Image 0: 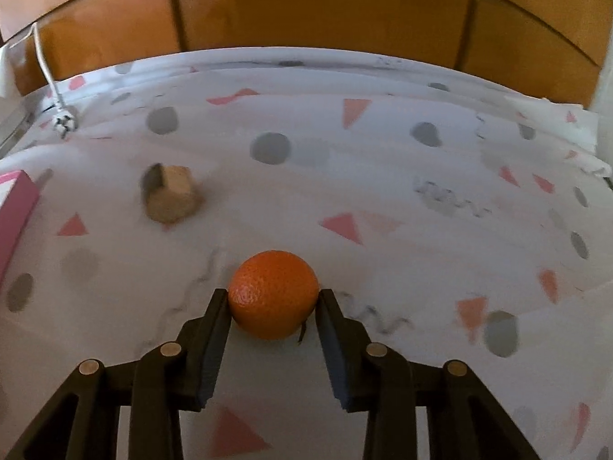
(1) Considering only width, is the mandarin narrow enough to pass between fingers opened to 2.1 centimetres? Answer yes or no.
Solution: no
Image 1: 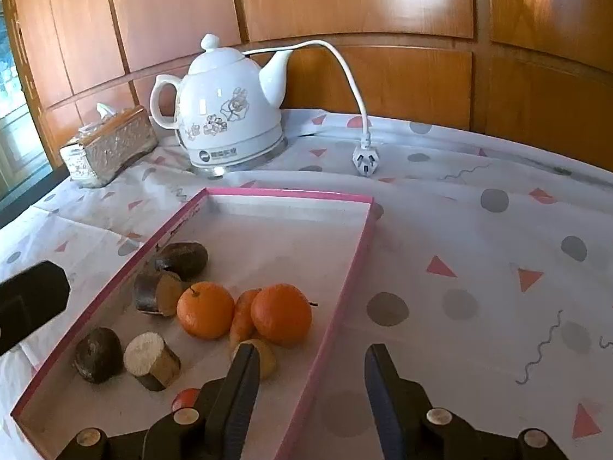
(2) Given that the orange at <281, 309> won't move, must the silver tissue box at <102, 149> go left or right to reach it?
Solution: right
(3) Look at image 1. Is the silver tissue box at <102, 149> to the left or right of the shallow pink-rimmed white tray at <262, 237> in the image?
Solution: left
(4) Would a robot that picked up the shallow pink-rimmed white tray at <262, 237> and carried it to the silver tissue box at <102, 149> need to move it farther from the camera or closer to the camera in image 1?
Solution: farther
